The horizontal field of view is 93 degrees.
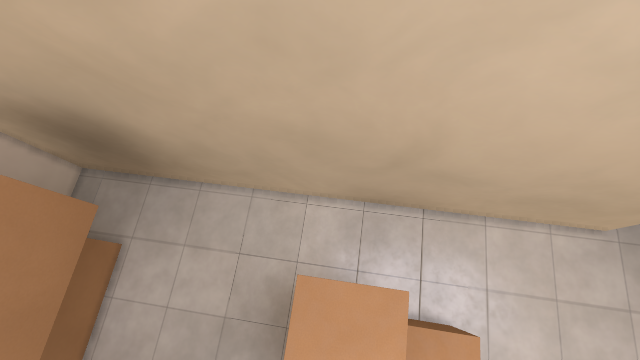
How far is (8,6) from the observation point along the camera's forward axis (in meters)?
0.595

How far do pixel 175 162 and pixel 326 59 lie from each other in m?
1.070

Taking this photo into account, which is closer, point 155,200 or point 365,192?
point 365,192

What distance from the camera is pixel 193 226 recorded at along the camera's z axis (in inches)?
63.57

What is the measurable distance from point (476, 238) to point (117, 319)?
1.807 metres

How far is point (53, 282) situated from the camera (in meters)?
0.956

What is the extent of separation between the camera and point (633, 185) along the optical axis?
0.942m

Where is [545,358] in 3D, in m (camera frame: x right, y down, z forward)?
(0.969, 0.767, 1.303)

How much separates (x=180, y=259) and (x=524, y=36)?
163.3 cm

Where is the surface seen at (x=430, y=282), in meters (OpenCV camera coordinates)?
(0.523, 0.486, 1.436)

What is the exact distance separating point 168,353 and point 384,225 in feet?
3.929

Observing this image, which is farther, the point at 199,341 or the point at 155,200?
the point at 155,200

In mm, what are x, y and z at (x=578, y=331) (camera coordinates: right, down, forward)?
(1131, 663, 1326)

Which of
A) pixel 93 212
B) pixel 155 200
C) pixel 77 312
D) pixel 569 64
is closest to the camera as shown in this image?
pixel 569 64

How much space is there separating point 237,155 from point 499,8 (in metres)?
0.972

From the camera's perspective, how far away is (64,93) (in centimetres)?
91.3

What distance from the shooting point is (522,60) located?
0.536 metres

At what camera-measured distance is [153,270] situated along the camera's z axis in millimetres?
1556

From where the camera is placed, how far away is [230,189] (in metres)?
1.667

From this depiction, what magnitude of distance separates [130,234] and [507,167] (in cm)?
177.4

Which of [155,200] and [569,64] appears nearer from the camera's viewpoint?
[569,64]

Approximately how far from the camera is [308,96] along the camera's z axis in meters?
0.739

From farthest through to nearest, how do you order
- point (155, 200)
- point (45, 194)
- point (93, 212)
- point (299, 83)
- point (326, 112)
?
point (155, 200)
point (93, 212)
point (45, 194)
point (326, 112)
point (299, 83)
